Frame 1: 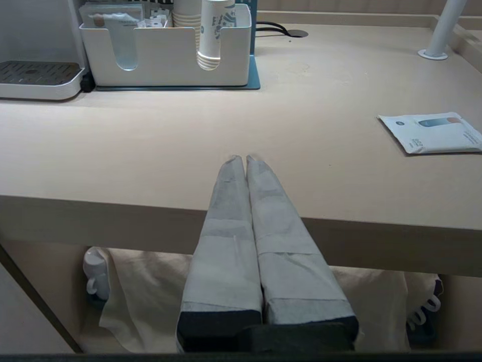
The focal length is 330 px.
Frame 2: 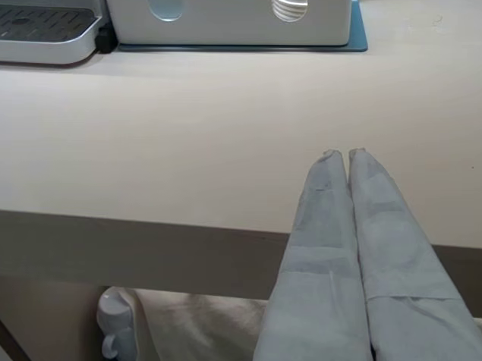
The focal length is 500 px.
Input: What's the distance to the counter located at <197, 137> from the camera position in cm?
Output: 48 cm.
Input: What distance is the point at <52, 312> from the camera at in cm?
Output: 66 cm.
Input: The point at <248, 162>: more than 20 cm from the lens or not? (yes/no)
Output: Yes.
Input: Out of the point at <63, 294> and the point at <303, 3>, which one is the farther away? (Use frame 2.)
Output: The point at <63, 294>.
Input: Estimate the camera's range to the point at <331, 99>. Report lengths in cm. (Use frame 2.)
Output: 51 cm.
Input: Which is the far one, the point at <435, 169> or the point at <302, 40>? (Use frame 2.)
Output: The point at <302, 40>.
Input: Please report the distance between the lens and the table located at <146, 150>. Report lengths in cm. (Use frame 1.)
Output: 45 cm.
